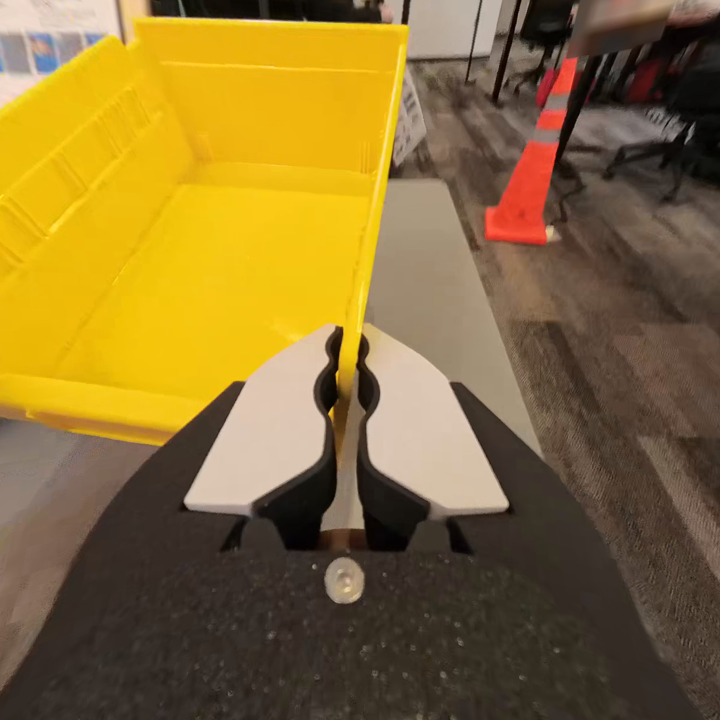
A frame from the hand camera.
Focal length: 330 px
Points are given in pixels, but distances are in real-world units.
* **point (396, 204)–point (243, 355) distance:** 43 cm.
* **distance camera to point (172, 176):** 29 cm.
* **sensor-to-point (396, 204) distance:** 53 cm.
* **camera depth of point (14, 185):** 17 cm.
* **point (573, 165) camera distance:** 235 cm.
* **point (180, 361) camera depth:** 21 cm.
